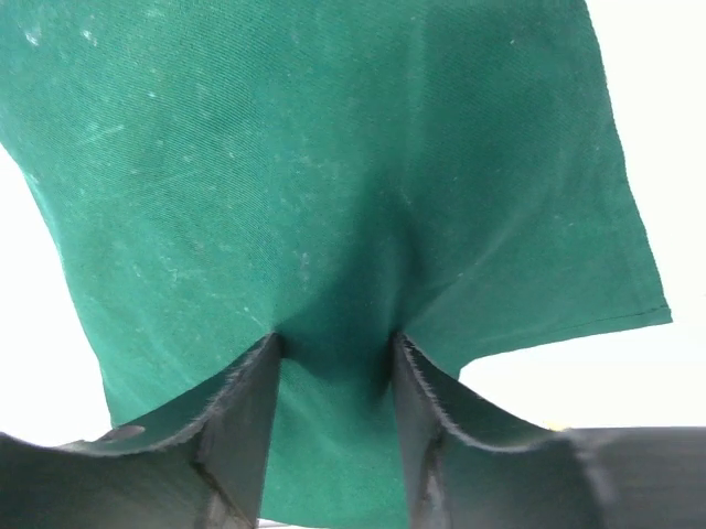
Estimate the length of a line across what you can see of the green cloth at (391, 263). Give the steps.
Actual size ≈ 21.8 cm
Opposite edges: (63, 263), (653, 263)
Size in the image = 653 - 63 = 590 px
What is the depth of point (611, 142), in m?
0.129
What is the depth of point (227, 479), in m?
0.076
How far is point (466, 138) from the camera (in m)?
0.115
